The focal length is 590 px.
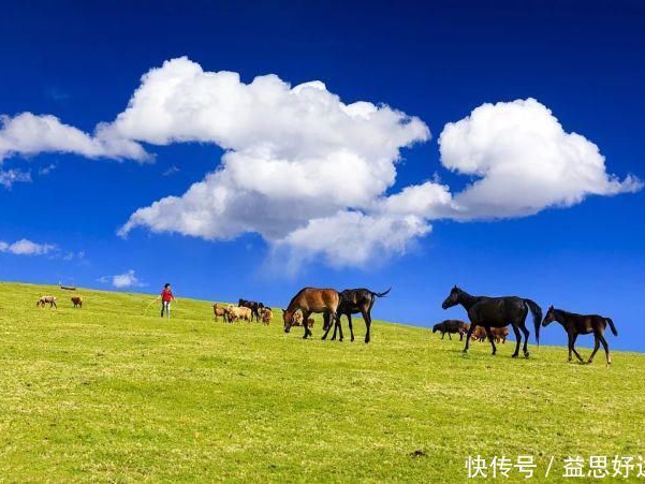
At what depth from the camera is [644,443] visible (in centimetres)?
1526

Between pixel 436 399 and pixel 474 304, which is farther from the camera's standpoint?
pixel 474 304

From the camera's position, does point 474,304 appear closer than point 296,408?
No

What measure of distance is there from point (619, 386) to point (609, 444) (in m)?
10.3

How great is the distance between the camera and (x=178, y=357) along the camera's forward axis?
2634 cm

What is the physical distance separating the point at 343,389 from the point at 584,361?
20.1 m

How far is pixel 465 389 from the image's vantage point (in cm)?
2181

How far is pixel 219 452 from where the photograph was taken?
14.4 m

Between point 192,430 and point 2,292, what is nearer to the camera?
point 192,430

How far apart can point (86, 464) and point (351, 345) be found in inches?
883

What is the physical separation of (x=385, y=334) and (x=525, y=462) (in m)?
39.9

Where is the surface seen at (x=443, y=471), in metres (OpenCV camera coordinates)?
(2.68, 5.07, 12.99)

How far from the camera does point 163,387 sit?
20483 mm

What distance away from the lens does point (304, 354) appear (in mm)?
28576

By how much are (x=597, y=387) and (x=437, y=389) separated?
6.87 meters

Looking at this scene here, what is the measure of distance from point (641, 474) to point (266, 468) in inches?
321

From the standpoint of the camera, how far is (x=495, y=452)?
14.3m

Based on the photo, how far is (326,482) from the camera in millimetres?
12443

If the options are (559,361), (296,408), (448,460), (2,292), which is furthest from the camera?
(2,292)

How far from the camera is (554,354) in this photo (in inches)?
1491

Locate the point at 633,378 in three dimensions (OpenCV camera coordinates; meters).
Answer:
(14.42, 6.33, 27.28)

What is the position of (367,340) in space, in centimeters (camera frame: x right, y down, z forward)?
(279, 613, 3647)

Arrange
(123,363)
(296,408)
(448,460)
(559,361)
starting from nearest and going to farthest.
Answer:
(448,460) → (296,408) → (123,363) → (559,361)
